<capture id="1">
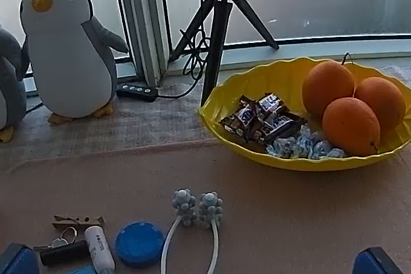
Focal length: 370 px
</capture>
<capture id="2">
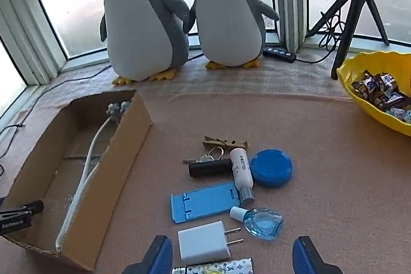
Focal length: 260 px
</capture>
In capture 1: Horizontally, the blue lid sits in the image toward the left.
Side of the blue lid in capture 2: right.
